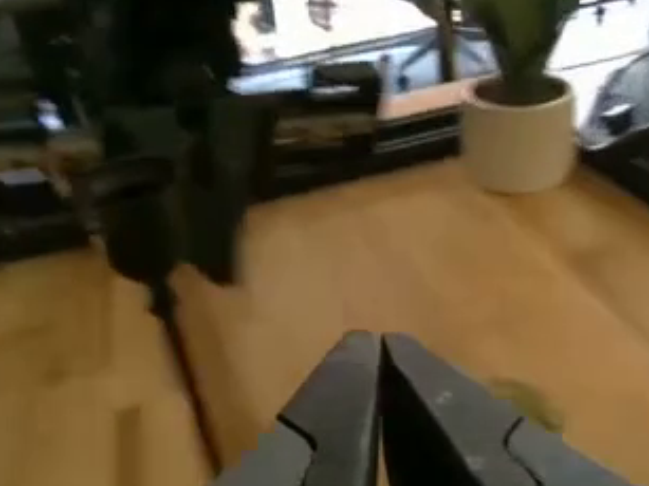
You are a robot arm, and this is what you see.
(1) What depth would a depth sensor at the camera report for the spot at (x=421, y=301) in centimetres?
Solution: Close to 46.0 centimeters.
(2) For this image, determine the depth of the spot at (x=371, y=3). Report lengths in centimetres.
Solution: It's about 352.3 centimeters away.
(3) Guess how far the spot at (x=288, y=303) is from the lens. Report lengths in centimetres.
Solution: It's 47.7 centimeters away.
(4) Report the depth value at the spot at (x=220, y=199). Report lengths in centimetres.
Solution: Somewhere near 26.1 centimeters.
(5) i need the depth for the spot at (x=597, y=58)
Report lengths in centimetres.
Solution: Roughly 317.4 centimeters from the viewpoint.
